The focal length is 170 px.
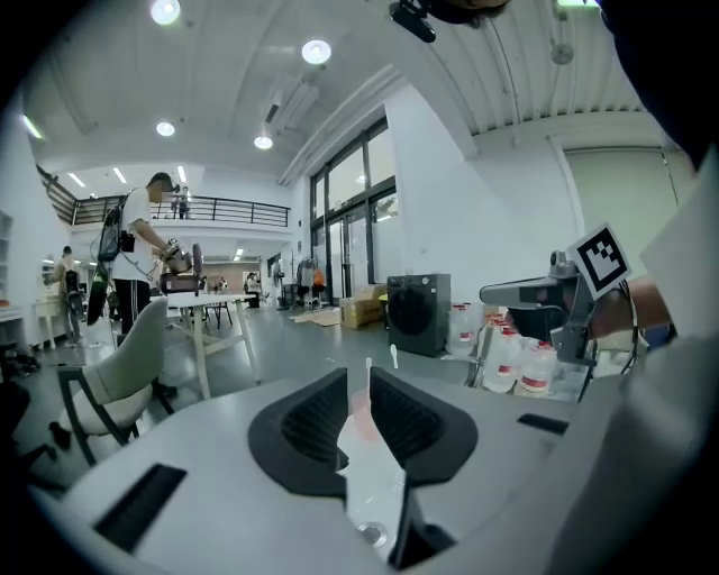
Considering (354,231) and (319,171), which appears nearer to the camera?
(354,231)

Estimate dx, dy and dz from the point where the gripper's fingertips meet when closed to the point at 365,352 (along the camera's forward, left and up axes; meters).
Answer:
(1.828, -0.080, -0.746)

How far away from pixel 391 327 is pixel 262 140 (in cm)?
599.5

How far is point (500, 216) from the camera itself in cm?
169.9

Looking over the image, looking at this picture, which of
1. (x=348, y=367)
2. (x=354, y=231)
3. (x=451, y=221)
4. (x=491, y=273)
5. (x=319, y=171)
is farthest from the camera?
(x=319, y=171)

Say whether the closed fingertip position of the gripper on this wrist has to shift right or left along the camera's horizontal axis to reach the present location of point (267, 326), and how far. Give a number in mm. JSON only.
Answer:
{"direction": "left", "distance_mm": 1792}

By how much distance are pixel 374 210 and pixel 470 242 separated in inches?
88.58

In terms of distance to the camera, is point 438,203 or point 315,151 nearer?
point 438,203

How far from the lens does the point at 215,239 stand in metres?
4.57

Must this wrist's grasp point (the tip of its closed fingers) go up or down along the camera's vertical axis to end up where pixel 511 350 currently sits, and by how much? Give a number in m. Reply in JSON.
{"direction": "down", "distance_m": 0.435}

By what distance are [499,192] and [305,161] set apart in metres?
5.78

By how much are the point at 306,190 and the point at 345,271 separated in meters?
3.51

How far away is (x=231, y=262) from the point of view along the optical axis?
6.72 meters

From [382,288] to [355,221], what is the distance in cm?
193.0

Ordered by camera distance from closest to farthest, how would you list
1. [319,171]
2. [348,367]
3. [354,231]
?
[348,367], [354,231], [319,171]

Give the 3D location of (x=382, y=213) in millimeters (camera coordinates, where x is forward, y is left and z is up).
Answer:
(3460, -518, 1517)

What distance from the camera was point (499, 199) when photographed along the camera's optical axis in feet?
5.49

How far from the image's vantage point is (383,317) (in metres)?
2.98

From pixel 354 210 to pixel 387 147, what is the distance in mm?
1678

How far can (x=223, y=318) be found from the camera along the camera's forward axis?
360.7 cm

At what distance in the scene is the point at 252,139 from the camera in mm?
3873

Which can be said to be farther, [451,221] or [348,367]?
[451,221]

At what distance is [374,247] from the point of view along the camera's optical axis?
3670 millimetres

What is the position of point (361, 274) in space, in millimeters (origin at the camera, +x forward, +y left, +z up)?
(3982, -69, 242)

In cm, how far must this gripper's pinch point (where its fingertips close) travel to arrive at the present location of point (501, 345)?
150.0

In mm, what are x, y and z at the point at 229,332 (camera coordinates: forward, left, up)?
(2543, 2273, -855)

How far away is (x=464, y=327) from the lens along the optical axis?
1.63 metres
